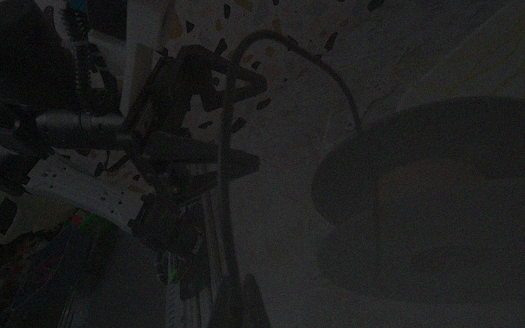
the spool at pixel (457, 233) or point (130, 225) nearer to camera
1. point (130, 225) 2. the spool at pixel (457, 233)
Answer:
2
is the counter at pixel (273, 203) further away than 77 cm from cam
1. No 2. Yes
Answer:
1
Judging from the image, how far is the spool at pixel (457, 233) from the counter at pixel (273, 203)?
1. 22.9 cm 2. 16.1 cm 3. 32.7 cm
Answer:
3
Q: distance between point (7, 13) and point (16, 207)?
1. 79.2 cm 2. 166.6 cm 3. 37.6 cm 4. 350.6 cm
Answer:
1
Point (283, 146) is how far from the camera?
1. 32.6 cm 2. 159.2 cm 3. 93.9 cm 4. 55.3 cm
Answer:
4
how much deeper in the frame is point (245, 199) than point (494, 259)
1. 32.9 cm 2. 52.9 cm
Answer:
1
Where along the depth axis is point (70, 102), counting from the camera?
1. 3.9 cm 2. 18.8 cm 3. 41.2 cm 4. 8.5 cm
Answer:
2
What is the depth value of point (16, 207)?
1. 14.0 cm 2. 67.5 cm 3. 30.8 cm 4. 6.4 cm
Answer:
2
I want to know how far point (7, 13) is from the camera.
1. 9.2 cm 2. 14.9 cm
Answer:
2
